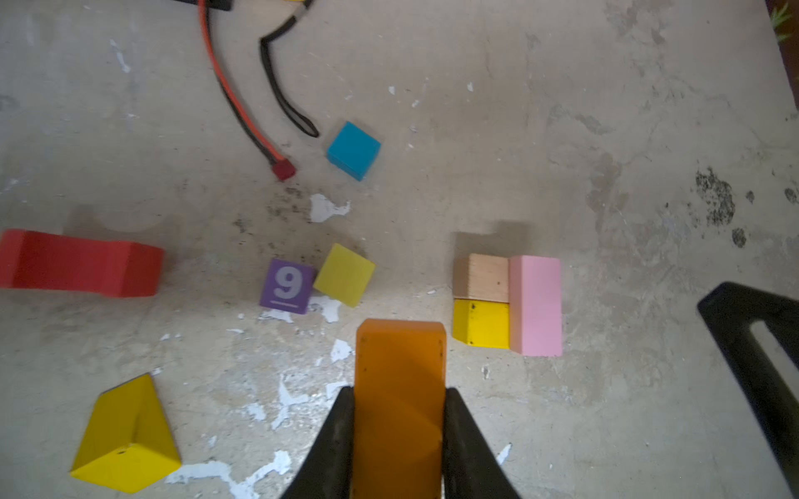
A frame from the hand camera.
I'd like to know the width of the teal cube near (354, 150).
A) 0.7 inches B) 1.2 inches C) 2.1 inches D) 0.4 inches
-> B
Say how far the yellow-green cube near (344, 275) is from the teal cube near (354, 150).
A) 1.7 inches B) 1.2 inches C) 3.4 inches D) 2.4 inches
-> C
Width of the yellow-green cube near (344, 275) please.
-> 1.2 inches
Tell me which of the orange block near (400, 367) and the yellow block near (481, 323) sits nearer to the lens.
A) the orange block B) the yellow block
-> A
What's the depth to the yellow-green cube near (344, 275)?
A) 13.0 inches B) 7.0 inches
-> B
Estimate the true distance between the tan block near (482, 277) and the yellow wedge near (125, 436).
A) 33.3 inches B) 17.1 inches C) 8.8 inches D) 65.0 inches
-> C
